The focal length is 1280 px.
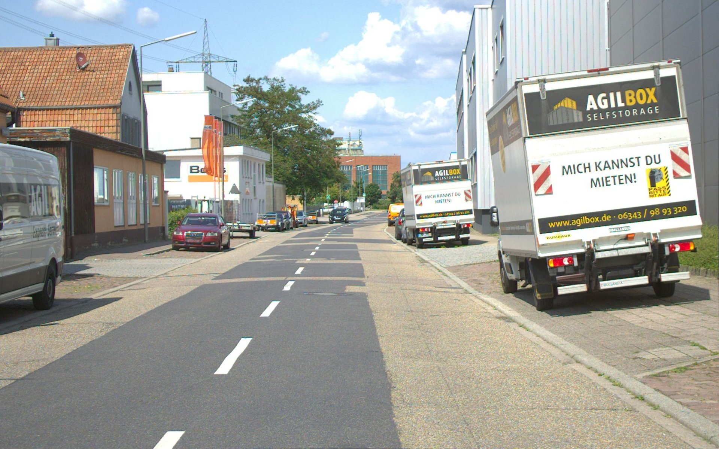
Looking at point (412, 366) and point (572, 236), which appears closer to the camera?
point (412, 366)

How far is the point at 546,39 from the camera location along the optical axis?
164ft

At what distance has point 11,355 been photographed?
45.7 ft

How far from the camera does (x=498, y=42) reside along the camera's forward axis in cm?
6240

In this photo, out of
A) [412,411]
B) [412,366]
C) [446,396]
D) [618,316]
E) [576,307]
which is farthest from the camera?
[576,307]

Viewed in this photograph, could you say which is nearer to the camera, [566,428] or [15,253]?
[566,428]

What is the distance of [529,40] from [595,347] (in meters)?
37.0

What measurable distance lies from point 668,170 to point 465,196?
1236 inches

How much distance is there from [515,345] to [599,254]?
10.2 ft

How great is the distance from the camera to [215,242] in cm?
4819

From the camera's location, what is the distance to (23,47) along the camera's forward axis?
69.6m

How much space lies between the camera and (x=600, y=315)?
1745 cm

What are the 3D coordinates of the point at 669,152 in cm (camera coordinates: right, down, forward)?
(419, -90, 1725)

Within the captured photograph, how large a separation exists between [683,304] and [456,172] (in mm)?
30834

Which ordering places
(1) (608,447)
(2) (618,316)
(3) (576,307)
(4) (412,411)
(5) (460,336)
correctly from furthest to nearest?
1. (3) (576,307)
2. (2) (618,316)
3. (5) (460,336)
4. (4) (412,411)
5. (1) (608,447)

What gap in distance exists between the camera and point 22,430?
29.6ft

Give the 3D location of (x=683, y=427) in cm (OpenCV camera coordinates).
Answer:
(234, 148, 922)

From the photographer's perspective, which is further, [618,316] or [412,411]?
[618,316]

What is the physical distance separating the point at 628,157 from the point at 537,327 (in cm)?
261

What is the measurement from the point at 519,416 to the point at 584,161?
827 centimetres

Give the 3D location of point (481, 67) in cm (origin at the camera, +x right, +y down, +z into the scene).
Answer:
(692, -846, 7150)

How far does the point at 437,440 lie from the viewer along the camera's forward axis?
8.38 meters

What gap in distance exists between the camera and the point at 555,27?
1966 inches
